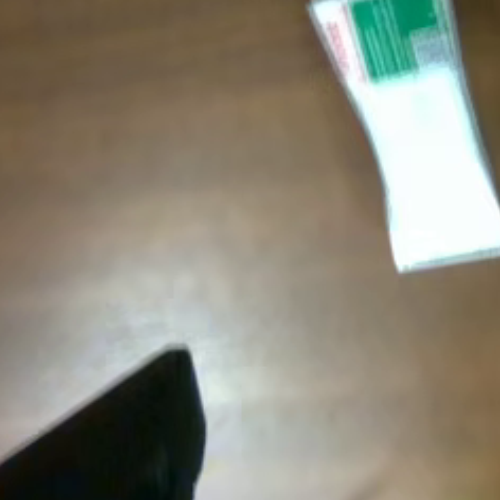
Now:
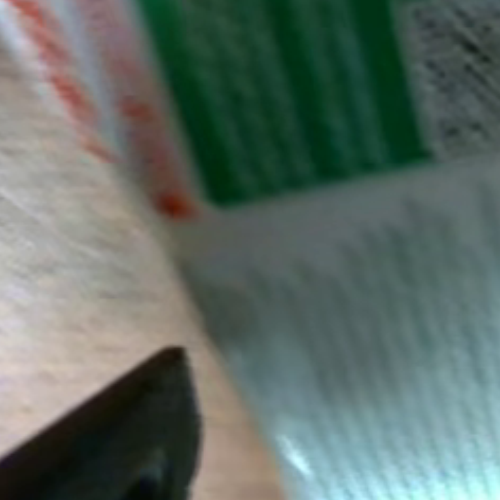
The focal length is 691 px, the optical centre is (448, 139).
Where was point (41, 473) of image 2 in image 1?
on the gripper
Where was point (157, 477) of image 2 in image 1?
on the gripper
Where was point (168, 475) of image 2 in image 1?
on the gripper
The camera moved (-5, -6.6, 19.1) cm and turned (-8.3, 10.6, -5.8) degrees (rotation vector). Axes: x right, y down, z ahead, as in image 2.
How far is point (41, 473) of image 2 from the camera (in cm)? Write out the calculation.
In image 1: it moves with the camera, so can't triangulate
Estimated depth ≈ 6.2 cm
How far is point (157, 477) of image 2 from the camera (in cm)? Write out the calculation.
In image 1: it moves with the camera, so can't triangulate
Estimated depth ≈ 8.3 cm
